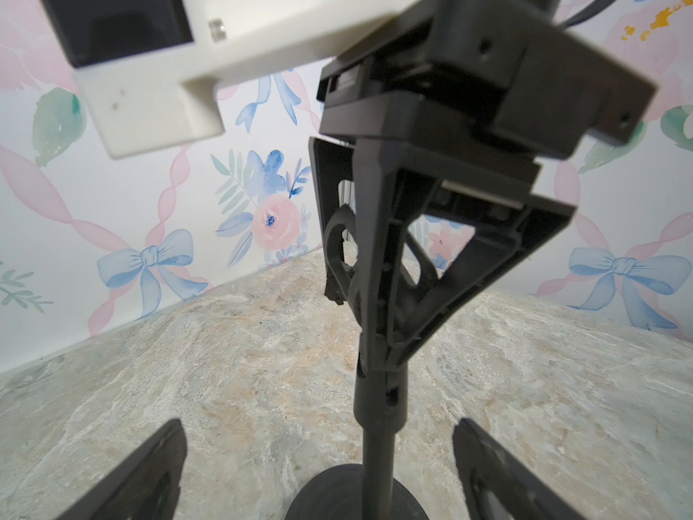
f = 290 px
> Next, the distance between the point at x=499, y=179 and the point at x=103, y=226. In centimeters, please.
Around 48.7 centimeters, point to point.
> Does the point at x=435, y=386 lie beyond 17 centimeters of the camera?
yes
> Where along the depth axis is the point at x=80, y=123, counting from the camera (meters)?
Depth: 0.336 meters.
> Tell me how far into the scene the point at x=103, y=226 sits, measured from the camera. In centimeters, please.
38.1 centimeters, roughly.
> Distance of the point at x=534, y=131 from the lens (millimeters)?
Roughly 74 millimeters from the viewpoint.
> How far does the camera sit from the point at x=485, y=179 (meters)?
0.080 meters.
